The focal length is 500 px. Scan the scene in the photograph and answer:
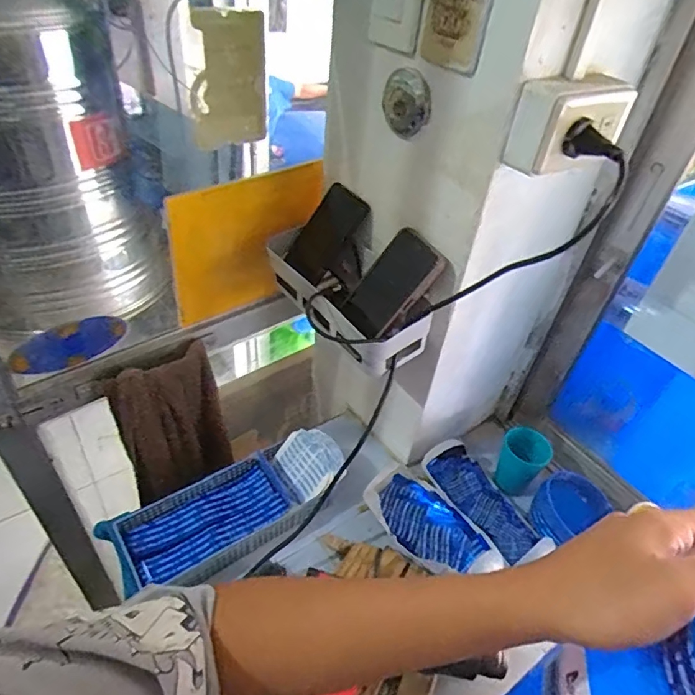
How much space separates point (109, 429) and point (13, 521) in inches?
43.51

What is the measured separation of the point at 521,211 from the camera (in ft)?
1.857

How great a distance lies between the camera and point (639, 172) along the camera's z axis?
0.618 meters

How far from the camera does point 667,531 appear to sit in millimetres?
283

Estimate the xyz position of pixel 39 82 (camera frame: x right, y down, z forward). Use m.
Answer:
(-0.757, -0.650, 1.228)

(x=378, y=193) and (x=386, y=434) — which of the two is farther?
(x=386, y=434)

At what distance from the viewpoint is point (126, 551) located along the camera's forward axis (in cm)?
67.4

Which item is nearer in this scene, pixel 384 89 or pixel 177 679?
pixel 177 679

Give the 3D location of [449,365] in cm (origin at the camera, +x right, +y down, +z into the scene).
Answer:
(14.3, 2.5, 69.8)

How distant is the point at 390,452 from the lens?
2.757ft

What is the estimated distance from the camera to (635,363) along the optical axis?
0.742 meters

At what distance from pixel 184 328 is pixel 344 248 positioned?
0.261 m

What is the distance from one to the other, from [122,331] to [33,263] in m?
1.038

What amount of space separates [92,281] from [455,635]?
5.533ft

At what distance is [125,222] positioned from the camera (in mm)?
1551

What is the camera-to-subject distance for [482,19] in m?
0.449

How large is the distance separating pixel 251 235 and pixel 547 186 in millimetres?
393

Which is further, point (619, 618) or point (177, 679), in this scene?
point (177, 679)

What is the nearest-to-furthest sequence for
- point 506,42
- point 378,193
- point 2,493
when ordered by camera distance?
point 506,42
point 378,193
point 2,493

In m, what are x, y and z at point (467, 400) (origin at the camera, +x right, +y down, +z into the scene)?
(0.193, 0.086, 0.805)

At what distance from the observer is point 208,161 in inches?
53.33

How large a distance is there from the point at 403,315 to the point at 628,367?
0.388m

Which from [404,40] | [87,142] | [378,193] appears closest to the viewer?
[404,40]
